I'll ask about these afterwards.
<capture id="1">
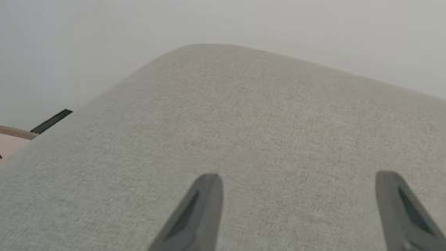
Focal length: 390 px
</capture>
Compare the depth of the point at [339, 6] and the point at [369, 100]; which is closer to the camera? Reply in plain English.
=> The point at [369, 100], it seems.
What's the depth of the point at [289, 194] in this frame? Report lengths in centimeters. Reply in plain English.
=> Close to 28.4 cm.
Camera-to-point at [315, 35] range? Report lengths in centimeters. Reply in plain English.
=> About 59.5 cm from the camera.
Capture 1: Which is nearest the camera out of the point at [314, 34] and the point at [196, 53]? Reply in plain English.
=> the point at [196, 53]
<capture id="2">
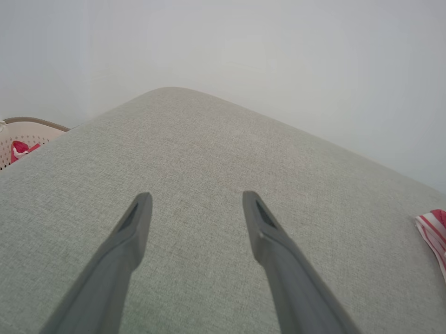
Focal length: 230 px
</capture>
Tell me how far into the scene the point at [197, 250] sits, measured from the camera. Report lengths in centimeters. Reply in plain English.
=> 20.5 cm.
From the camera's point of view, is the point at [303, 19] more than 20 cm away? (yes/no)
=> yes
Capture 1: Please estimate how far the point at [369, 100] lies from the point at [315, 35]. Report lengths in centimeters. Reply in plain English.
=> Roughly 22.0 cm.
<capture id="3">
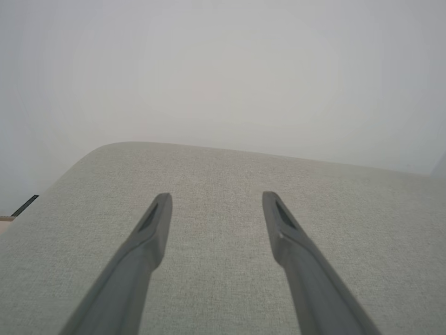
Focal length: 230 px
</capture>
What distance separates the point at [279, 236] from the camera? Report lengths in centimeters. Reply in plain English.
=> 8.3 cm or so.
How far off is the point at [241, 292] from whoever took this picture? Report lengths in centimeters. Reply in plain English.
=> Somewhere near 23.6 cm.
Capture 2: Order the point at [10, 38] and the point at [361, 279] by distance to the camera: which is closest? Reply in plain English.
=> Looks like the point at [361, 279].
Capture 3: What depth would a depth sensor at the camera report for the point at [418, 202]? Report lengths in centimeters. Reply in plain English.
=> It's roughly 38.6 cm from the lens.
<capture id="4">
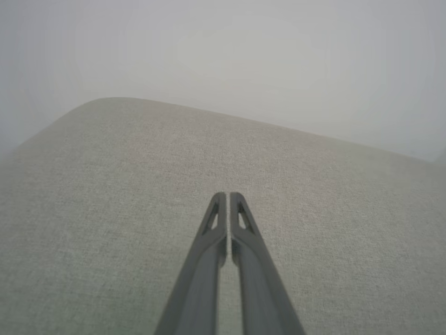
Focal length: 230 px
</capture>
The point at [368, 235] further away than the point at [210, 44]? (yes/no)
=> no
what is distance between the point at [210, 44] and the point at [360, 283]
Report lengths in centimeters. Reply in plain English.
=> Approximately 55.4 cm.
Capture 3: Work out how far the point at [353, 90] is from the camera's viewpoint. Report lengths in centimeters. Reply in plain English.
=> Close to 60.0 cm.
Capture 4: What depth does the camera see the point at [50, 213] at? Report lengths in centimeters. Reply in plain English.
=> It's 22.2 cm away.
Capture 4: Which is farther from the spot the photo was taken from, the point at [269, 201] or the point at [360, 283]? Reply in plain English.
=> The more distant is the point at [269, 201].
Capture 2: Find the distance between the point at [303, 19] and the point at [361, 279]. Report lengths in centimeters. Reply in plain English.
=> Around 48.4 cm, point to point.
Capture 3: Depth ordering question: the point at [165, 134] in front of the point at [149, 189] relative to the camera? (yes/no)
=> no
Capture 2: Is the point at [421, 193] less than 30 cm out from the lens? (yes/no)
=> no
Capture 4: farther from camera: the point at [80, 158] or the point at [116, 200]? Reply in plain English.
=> The point at [80, 158] is more distant.
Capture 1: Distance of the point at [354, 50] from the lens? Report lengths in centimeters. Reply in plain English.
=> I'd say 57.9 cm.
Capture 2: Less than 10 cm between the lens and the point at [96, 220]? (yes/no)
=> no
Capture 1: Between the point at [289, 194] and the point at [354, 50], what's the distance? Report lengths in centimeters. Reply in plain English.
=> About 37.5 cm.
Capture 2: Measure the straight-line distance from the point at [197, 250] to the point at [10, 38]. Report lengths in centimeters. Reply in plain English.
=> It's about 63.5 cm.
